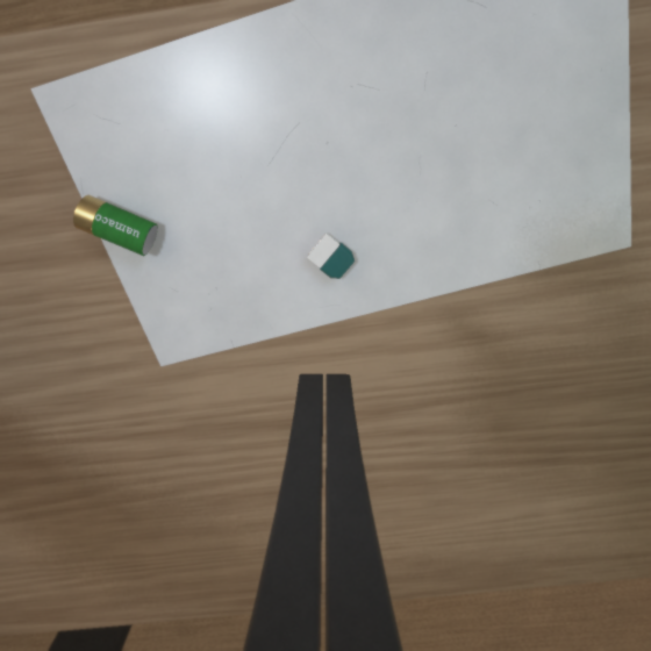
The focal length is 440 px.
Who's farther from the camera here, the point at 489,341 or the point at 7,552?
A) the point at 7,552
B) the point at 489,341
A
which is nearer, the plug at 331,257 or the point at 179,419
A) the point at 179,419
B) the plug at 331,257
B
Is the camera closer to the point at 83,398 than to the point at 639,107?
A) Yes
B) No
B
